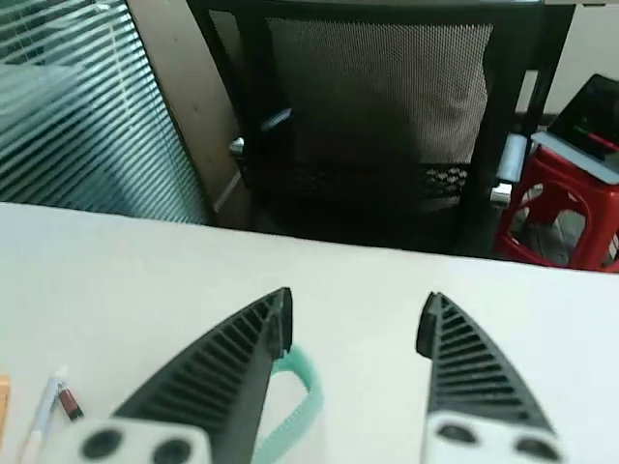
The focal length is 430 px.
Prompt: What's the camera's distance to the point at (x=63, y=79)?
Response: 87.7 cm

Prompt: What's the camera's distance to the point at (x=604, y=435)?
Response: 32.9 cm

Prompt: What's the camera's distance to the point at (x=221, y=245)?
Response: 49.3 cm

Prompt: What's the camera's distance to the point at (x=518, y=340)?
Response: 39.1 cm

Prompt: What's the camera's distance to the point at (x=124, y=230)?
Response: 51.7 cm

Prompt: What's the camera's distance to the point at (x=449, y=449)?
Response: 7.2 cm

